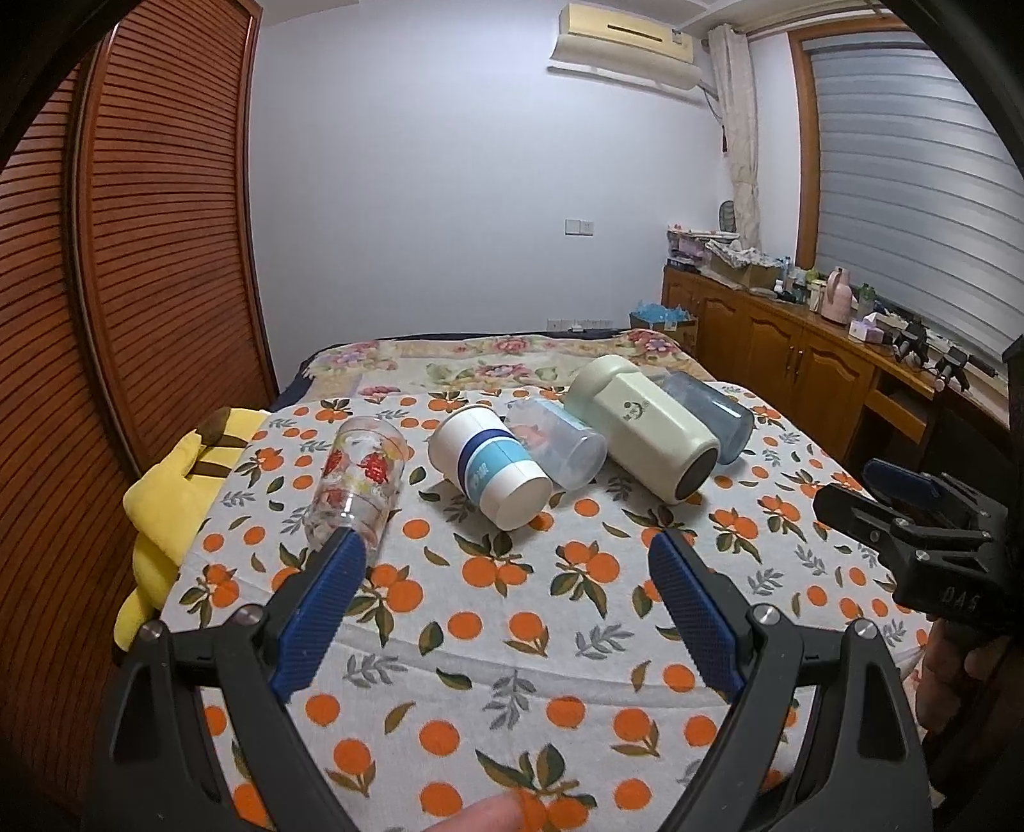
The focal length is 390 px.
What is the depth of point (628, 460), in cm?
31.8
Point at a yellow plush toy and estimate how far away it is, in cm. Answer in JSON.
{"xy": [200, 466], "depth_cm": 47.2}
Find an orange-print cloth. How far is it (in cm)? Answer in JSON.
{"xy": [488, 660], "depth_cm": 19.6}
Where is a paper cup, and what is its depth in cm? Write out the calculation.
Position in the image: (471, 448)
Edges: (445, 420), (538, 513)
Size in pixels = √((538 − 445)² + (513 − 420)²) = 132 px
Physical size ≈ 10.1 cm
Depth = focal length × physical size ÷ size in pixels = 390 × 10.1 ÷ 132 = 29.8 cm
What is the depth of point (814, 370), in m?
1.201
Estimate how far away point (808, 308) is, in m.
1.417
